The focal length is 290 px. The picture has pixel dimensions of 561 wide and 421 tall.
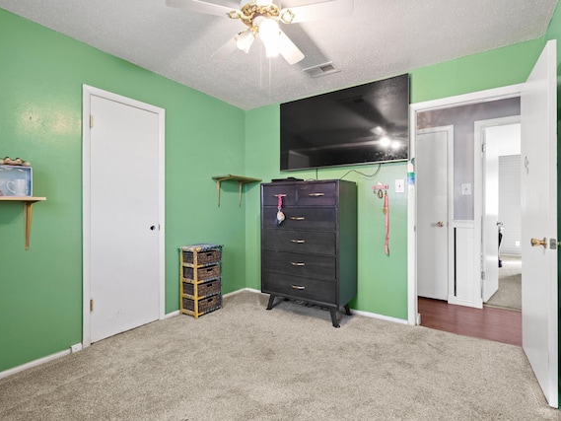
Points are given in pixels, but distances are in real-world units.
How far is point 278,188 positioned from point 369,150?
0.98 metres

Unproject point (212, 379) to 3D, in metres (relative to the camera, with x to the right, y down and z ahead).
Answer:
(-0.43, 1.07, 1.85)

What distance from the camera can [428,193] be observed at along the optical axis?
3632mm

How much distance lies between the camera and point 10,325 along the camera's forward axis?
6.23 feet

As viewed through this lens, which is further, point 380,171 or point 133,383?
point 380,171

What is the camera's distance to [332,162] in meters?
3.16

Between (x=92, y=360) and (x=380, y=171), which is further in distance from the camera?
(x=380, y=171)

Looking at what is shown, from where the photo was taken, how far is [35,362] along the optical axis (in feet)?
6.56

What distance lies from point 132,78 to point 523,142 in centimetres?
316

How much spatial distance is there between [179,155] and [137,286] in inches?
52.8

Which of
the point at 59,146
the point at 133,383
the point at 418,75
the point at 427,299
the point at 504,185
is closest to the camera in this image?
the point at 133,383

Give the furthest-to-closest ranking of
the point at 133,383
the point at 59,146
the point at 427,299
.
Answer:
the point at 427,299
the point at 59,146
the point at 133,383

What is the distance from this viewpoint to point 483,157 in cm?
336

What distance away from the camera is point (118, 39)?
2206 millimetres

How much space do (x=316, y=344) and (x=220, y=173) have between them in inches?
85.5

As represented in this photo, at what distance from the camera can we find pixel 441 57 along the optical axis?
8.29 ft

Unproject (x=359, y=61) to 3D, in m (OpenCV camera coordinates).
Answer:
(0.69, -1.30, 2.56)

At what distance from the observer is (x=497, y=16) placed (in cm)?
197

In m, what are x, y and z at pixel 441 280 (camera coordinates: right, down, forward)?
(1.94, 0.84, 3.55)

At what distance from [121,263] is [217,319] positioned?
1.01m

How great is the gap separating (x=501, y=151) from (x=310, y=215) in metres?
6.02

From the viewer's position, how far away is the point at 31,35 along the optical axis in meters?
1.99

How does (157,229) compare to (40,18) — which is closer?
(40,18)
